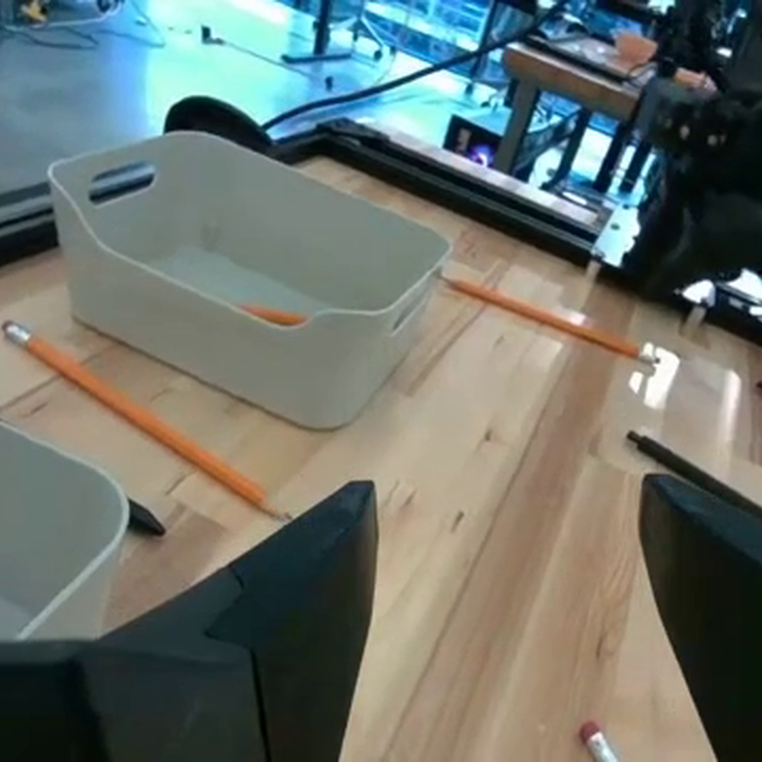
In order to align with the pencil at <140, 415>, should the arm translate left or right?
=> left
What is the projected distance from the fingertips to the pencil at <140, 415> along the approach direction?
=> 0.212 m
